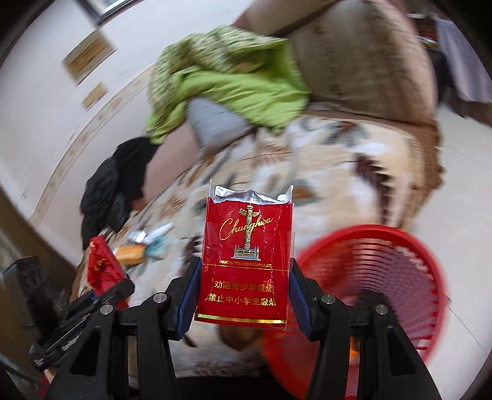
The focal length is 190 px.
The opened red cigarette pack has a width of 0.05 meters.
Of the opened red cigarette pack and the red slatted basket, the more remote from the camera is the red slatted basket.
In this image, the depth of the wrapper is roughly 0.15 meters.
